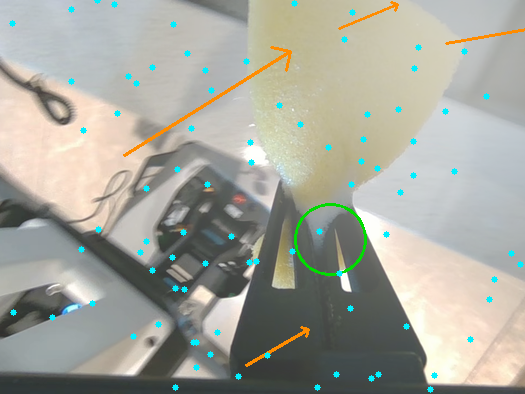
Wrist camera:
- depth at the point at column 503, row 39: 36 cm
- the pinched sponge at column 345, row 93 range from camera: 9 cm
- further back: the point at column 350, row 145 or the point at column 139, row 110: the point at column 139, row 110
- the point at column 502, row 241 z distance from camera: 24 cm
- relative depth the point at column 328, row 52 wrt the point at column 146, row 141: -133 cm
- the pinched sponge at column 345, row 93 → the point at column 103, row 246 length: 44 cm
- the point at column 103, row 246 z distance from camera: 46 cm
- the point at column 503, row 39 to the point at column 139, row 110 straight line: 38 cm
